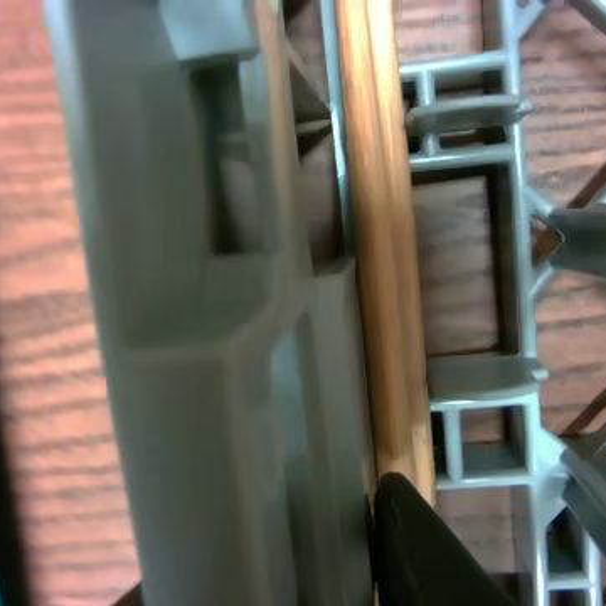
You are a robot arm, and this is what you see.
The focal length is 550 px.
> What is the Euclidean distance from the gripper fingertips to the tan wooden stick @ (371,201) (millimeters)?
55
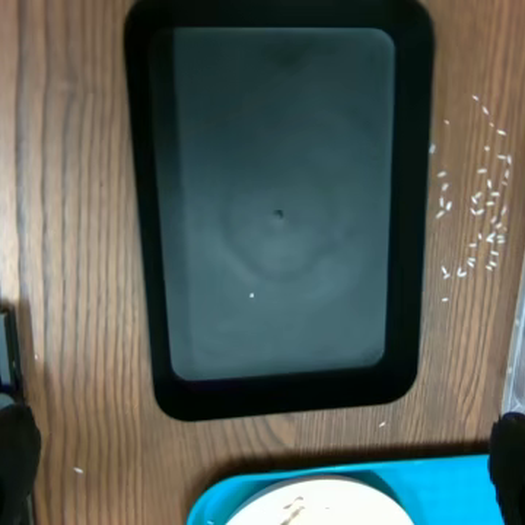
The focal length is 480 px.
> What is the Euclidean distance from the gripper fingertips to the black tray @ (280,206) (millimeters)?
254
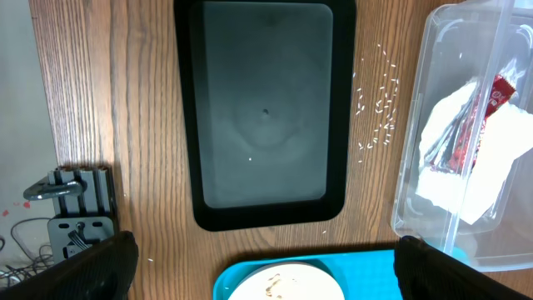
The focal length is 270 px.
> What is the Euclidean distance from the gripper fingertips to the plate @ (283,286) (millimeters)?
343
